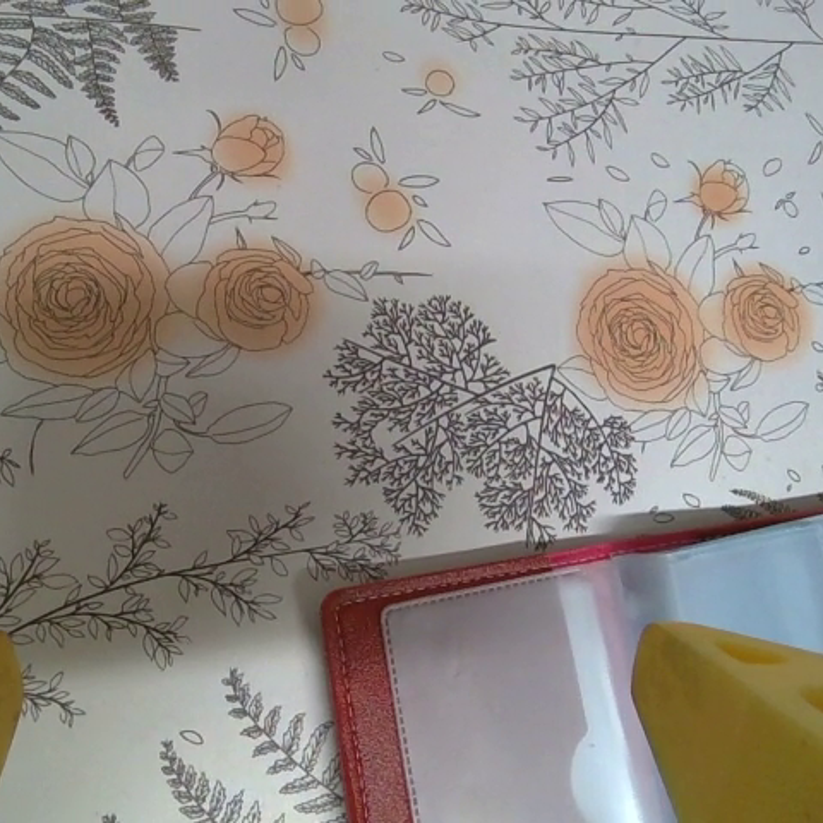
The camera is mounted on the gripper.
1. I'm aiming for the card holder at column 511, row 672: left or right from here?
Right.
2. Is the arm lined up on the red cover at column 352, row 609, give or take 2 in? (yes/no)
Yes.
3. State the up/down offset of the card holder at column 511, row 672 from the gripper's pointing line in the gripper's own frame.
Down 2.0 in.
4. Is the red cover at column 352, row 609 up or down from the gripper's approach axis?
Down.
